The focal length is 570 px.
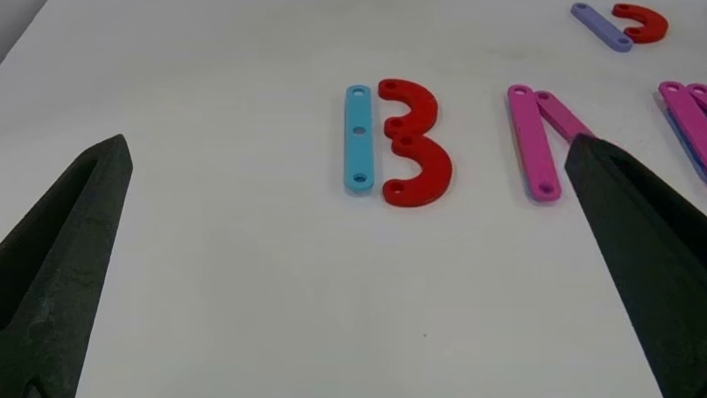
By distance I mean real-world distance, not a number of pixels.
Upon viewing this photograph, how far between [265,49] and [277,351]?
306 millimetres

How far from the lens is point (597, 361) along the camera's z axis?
1.017 feet

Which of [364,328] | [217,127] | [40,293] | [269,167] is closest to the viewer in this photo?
[40,293]

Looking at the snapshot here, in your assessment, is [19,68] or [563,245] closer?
[563,245]

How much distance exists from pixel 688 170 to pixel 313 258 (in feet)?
0.890

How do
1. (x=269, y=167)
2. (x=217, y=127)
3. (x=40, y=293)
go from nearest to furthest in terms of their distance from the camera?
(x=40, y=293) < (x=269, y=167) < (x=217, y=127)

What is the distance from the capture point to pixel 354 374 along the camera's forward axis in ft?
0.984

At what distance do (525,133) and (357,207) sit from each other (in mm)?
138

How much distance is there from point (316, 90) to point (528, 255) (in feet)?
0.717

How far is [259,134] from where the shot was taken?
0.432 meters

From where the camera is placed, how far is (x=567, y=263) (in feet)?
1.161

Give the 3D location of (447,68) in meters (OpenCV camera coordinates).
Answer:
(0.081, -0.113, 0.494)

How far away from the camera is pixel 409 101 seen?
45.5cm

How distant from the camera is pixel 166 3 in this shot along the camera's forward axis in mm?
582

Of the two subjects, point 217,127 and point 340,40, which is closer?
point 217,127

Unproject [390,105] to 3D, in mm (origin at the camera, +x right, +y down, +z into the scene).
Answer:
(29, -76, 458)

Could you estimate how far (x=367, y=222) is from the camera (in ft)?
1.228

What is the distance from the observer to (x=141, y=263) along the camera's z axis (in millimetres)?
346

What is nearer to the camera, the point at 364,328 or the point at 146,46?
the point at 364,328

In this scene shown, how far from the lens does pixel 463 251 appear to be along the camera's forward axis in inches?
14.12

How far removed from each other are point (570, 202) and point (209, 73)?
1.024ft

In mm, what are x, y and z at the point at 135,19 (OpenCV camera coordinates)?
(-225, -185, 558)

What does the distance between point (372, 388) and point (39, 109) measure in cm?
36.2
